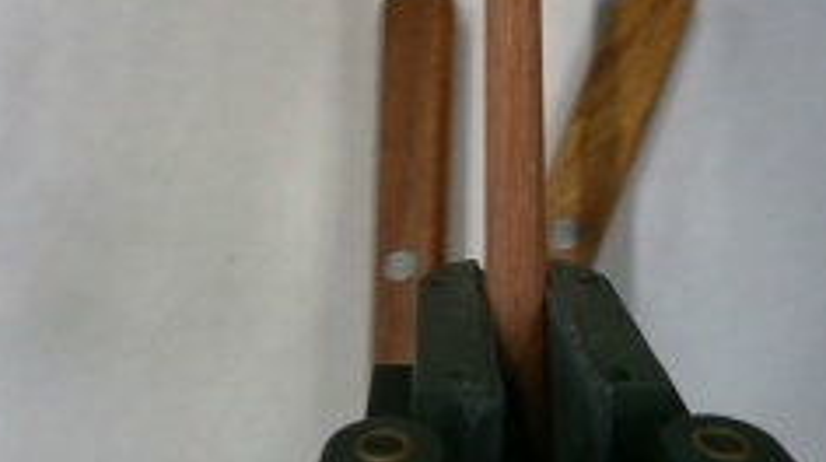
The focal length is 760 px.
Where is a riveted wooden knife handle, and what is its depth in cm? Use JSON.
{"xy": [414, 8], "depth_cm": 15.8}
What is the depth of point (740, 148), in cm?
15.5
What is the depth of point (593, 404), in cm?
7.5
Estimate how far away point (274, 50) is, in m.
0.171
